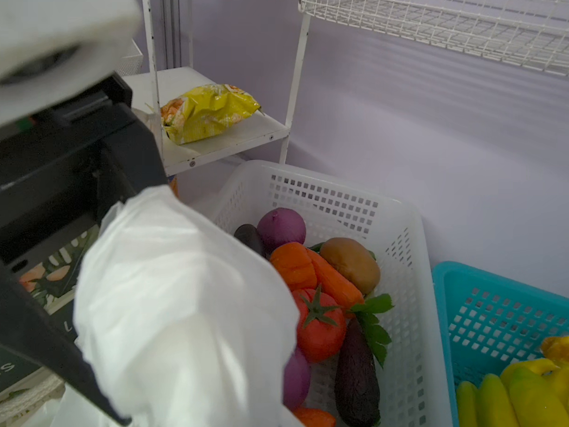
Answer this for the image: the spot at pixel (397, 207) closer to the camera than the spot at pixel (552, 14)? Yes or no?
No.
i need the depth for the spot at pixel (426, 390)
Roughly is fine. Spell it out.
Twenty-eight centimetres.
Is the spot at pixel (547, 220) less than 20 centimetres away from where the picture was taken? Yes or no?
No.
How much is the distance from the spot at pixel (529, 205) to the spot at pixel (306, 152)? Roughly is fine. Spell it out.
Thirty-three centimetres.
